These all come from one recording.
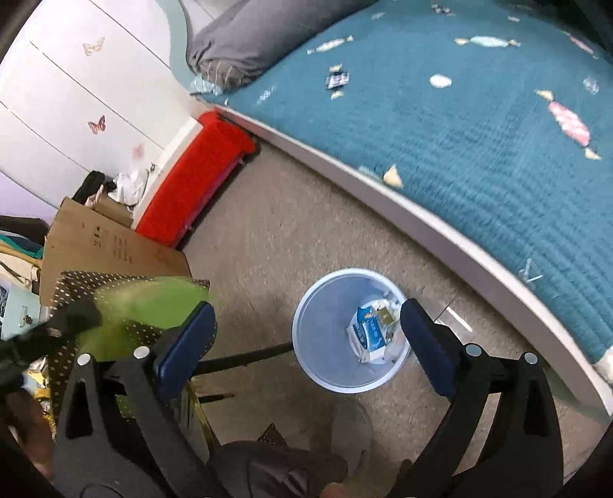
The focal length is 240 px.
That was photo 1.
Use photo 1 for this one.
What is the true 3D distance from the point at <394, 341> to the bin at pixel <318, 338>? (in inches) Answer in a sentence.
It's about 8.1 inches.
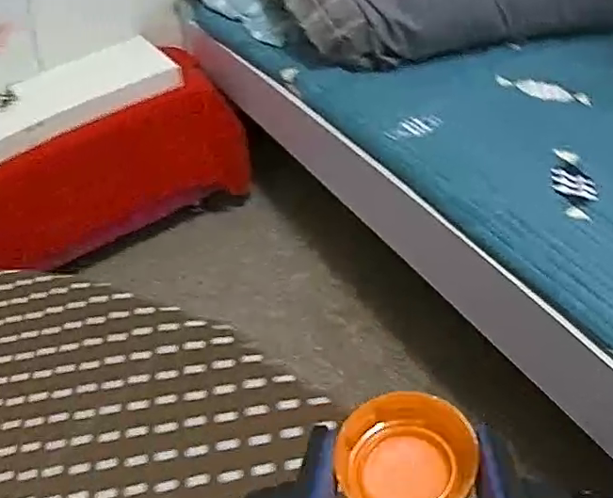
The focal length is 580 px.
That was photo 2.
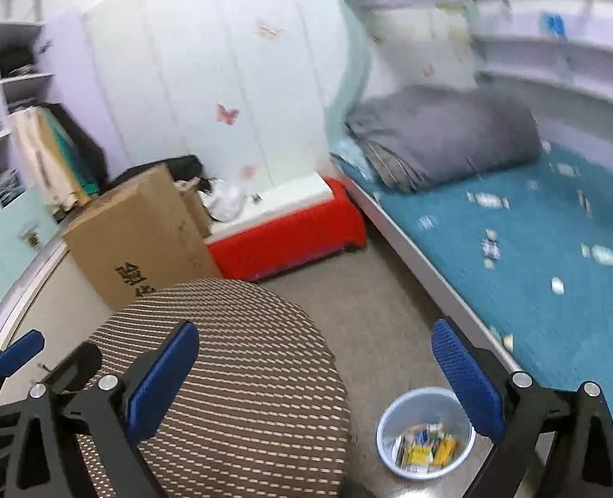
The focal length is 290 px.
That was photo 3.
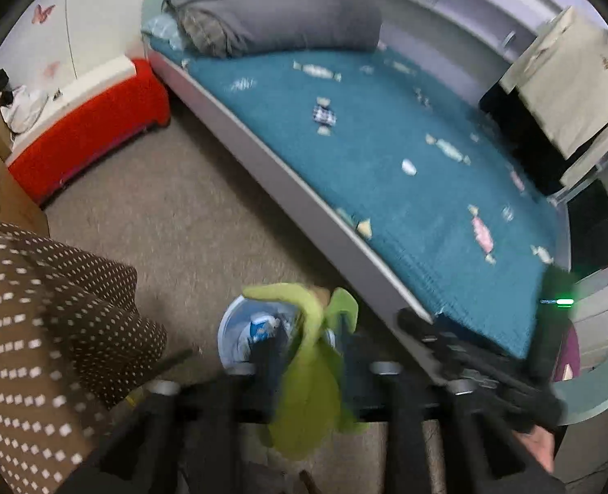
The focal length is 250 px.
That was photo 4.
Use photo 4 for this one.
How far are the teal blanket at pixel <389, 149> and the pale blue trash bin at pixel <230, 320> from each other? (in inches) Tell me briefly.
Approximately 21.5 inches.
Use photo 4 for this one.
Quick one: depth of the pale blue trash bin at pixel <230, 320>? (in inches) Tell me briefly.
19.9 inches, roughly.
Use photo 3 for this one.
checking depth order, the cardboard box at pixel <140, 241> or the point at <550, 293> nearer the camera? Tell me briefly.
The point at <550, 293>.
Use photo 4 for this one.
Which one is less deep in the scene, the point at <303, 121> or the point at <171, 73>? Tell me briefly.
The point at <303, 121>.
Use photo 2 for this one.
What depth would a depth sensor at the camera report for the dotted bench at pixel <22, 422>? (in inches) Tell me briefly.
Depth: 8.2 inches.
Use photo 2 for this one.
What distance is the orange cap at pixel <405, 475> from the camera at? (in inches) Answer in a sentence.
The depth is 4.4 inches.
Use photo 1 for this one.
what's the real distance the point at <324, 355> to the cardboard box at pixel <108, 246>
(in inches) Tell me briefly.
Around 39.1 inches.
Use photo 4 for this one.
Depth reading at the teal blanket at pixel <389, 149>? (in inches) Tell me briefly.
22.1 inches from the camera.
